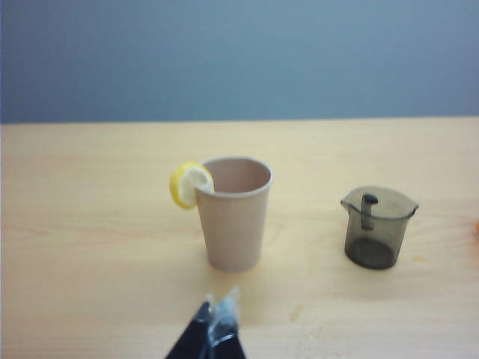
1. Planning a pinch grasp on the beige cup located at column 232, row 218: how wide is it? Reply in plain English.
The beige cup located at column 232, row 218 has a width of 59 mm.
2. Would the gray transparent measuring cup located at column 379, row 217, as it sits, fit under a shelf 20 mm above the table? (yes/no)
No.
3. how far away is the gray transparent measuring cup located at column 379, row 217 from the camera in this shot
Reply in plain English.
Relative to the camera, the gray transparent measuring cup located at column 379, row 217 sits at a depth of 295 mm.
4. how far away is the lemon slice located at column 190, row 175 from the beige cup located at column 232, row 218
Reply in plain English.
The beige cup located at column 232, row 218 and the lemon slice located at column 190, row 175 sit about 50 mm from each other.
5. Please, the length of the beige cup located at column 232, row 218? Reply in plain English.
Along its longest axis, the beige cup located at column 232, row 218 measures 108 mm.
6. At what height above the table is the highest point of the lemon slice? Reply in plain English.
Measured up from the table, the highest point of the lemon slice is at 105 mm.
